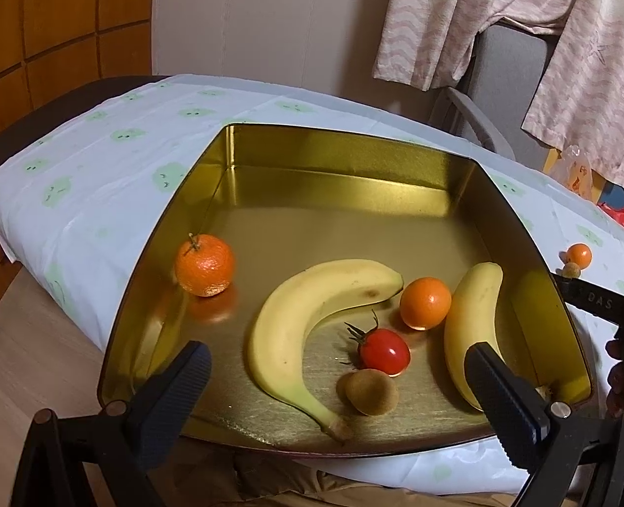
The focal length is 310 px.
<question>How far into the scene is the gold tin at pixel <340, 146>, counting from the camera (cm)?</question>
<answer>30.3</answer>
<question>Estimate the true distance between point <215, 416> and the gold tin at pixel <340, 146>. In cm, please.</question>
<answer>26.8</answer>
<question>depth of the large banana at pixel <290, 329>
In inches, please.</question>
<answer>6.4</answer>
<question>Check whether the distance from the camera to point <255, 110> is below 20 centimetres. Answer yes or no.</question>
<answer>No</answer>
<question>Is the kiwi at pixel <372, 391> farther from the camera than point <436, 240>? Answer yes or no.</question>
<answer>No</answer>
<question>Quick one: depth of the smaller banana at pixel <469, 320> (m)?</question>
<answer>0.175</answer>
